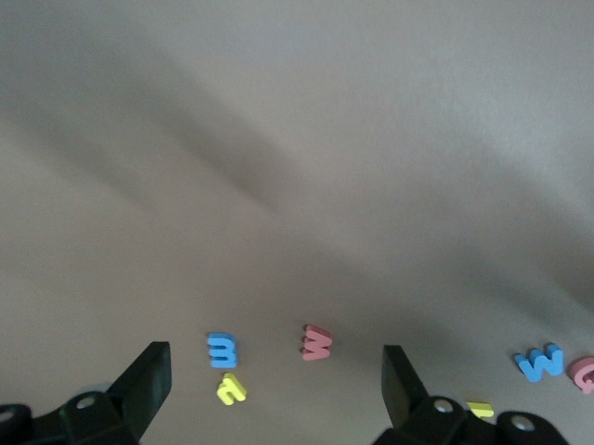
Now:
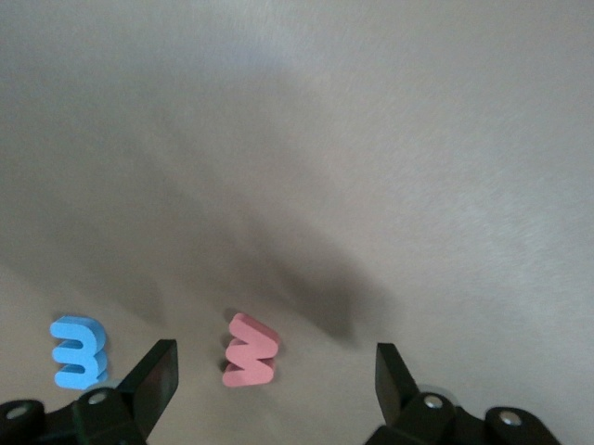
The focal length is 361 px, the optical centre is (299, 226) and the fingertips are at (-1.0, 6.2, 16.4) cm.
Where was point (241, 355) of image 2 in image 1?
[312, 346]
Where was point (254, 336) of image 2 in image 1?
[319, 337]
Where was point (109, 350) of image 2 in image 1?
[238, 348]
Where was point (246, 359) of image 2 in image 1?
[315, 347]
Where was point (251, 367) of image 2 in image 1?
[317, 351]
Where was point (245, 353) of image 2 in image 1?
[314, 345]
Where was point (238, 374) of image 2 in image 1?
[311, 354]
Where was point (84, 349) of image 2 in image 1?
[227, 349]
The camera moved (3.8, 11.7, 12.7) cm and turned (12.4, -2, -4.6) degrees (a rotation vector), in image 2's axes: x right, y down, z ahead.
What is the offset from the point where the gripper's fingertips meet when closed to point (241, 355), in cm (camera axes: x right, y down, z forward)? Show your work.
Same point in image 1: (312, 346)
Lens distortion: small
Without the rotation = (312, 346) rotated by (-12.4, 2, 4.6) degrees = (313, 443)
Shift in y = 443 - 355 = 88 px
Pixels from centre = 443 - 226 = 217 px
Depth = (focal length · move down - pixels from centre · move ahead) / shift = (361 · 11.7 - 217 · 12.7) / 88 = (4223.7 - 2755.9) / 88 = 1467.8 / 88 = 16.7 cm
Right of the camera = (x - centre x) · depth / focal length = (241 - 299) · 16.7 / 361 = -2.7 cm
Down from the camera = (y - centre y) · depth / focal length = (355 - 226) · 16.7 / 361 = 6.0 cm
Offset = (right, down, depth) - fingertips = (-2.7, 6.0, 16.7) - (-1.0, 6.2, 16.4) = (-1.7, -0.2, 0.3) cm
Would closing now pinch that exact spot? yes
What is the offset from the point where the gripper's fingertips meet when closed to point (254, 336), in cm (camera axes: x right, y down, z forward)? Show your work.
Same point in image 1: (319, 337)
Lens distortion: small
Without the rotation = (319, 337) rotated by (-12.4, 2, 4.6) degrees = (321, 432)
Shift in y = 432 - 336 = 96 px
Pixels from centre = 432 - 226 = 206 px
Depth = (focal length · move down - pixels from centre · move ahead) / shift = (361 · 11.7 - 206 · 12.7) / 96 = (4223.7 - 2616.2) / 96 = 1607.5 / 96 = 16.7 cm
Right of the camera = (x - centre x) · depth / focal length = (254 - 299) · 16.7 / 361 = -2.1 cm
Down from the camera = (y - centre y) · depth / focal length = (336 - 226) · 16.7 / 361 = 5.1 cm
Offset = (right, down, depth) - fingertips = (-2.1, 5.1, 16.7) - (-1.0, 6.2, 16.4) = (-1.1, -1.1, 0.3) cm
Would closing now pinch that exact spot? maybe
